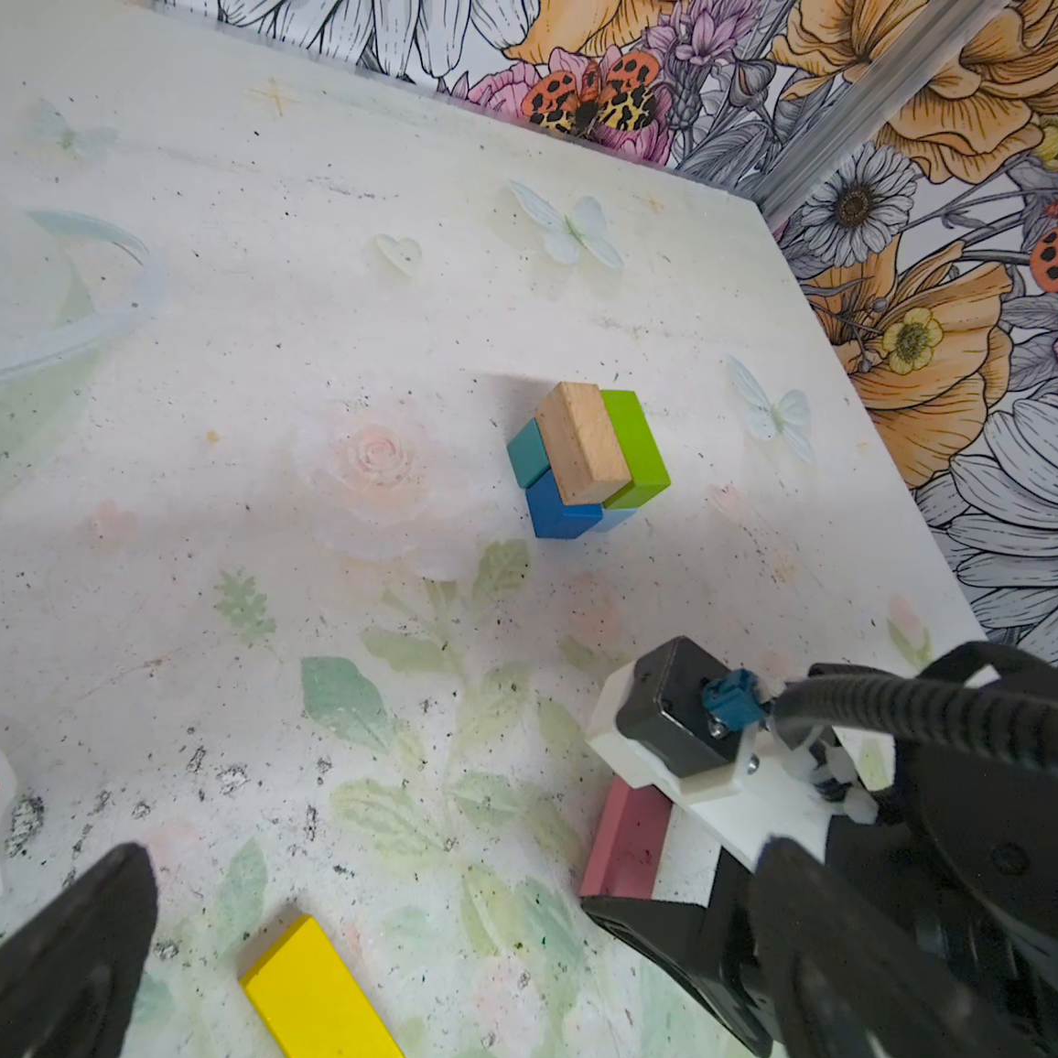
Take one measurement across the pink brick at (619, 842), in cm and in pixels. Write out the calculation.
Physical size ≈ 3.4 cm
Endpoints: (596, 836), (661, 855)
Size in pixels = √((661 - 596)² + (855 - 836)²) = 68 px
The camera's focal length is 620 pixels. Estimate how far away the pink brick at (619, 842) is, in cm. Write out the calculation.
Distance = focal length × physical size / size in pixels = 620 × 3.4 / 68 = 31.0 cm
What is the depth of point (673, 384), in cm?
50.6
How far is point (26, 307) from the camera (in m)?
0.29
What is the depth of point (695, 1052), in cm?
29.1
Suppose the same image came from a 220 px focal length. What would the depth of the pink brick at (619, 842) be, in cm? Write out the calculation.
Distance = focal length × physical size / size in pixels = 220 × 3.4 / 68 = 11.0 cm
